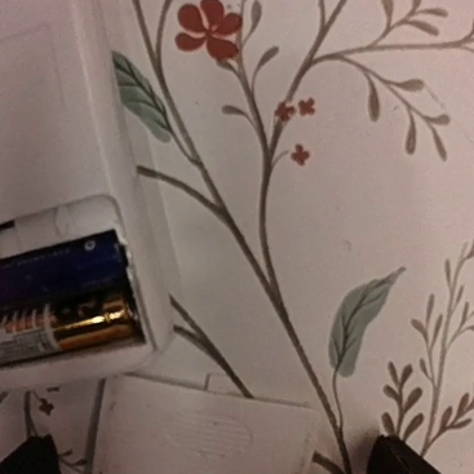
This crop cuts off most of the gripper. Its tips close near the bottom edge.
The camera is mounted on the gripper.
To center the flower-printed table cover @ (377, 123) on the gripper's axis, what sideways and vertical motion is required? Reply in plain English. To center the flower-printed table cover @ (377, 123) on the tool axis, the gripper moves 3.6 cm to the right and 7.2 cm up.
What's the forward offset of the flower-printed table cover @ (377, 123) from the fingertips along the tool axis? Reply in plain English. 2.9 cm along the approach axis.
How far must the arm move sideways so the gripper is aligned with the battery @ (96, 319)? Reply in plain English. Should be 2.2 cm to the left.
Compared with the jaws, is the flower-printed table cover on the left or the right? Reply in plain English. Hmm, right.
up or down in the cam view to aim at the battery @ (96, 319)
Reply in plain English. It has to go up to point at the battery @ (96, 319).
